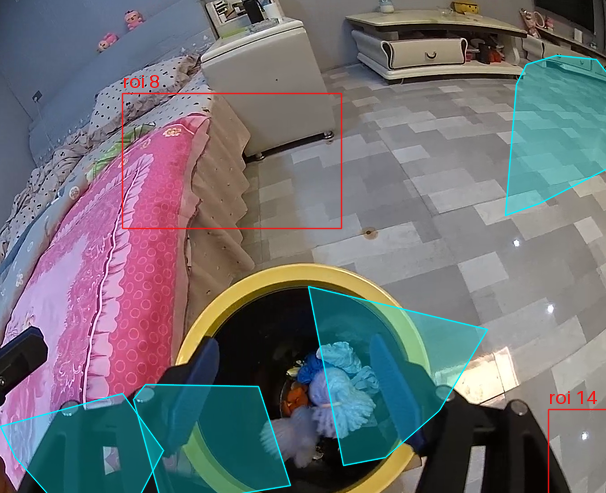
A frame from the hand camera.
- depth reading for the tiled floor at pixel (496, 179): 87.3 centimetres.
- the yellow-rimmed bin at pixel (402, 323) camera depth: 24.4 centimetres.
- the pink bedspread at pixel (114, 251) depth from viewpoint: 37.7 centimetres.
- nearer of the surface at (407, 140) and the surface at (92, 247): The surface at (92, 247).
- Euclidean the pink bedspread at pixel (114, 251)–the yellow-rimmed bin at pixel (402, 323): 42.9 centimetres.
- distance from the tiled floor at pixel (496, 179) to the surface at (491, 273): 44.4 centimetres.
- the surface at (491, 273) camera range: 67.8 centimetres.
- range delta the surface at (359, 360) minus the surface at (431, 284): -29.1 centimetres.
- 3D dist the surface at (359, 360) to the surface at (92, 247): 53.5 centimetres.
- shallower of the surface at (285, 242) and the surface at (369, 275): The surface at (369, 275).
